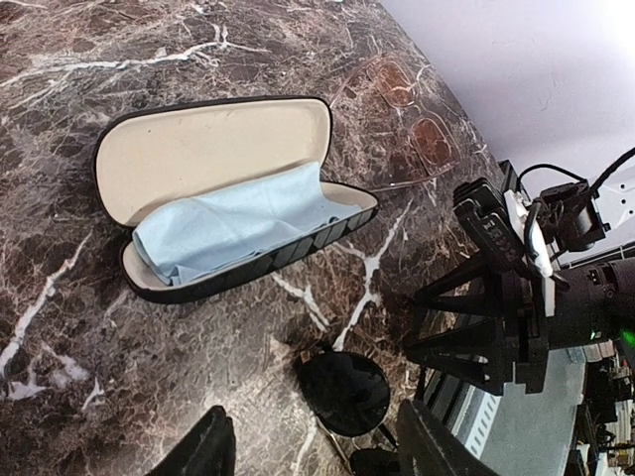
Operator: Tell me how far the end effector's fingertips are from the light blue cloth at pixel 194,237.
A) 3in
B) 4in
Robot: B
Operator: Is the case at pixel 162,156 beyond where the jaws end up after a 2.2in advance along their pointing direction?
A) No
B) Yes
Robot: B
Operator: Sideways, where's the case at pixel 162,156 compared to the fingertips?
A) 3in right
B) 3in left
Robot: B
